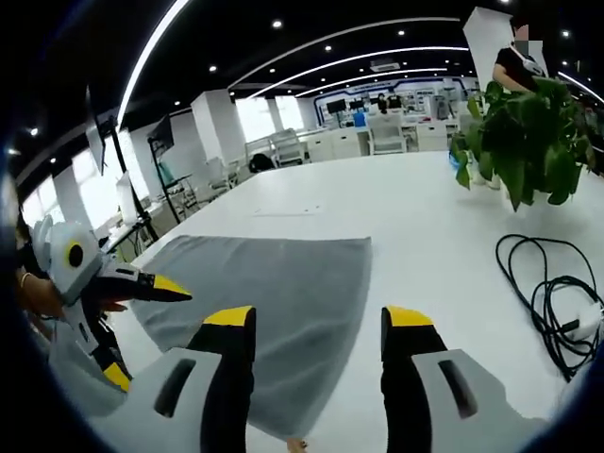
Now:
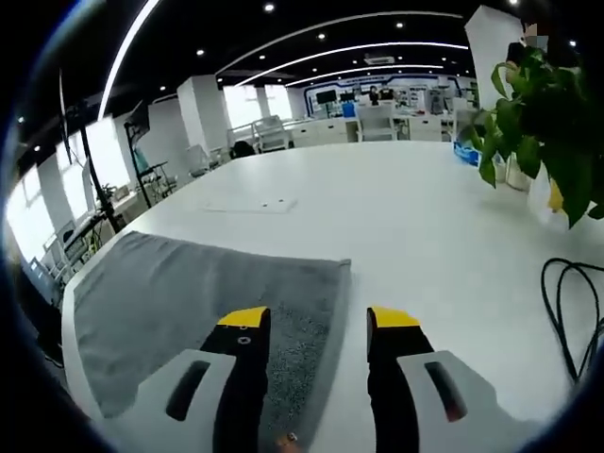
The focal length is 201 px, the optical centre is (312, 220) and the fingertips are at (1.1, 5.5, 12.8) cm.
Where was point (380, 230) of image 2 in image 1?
[389, 223]
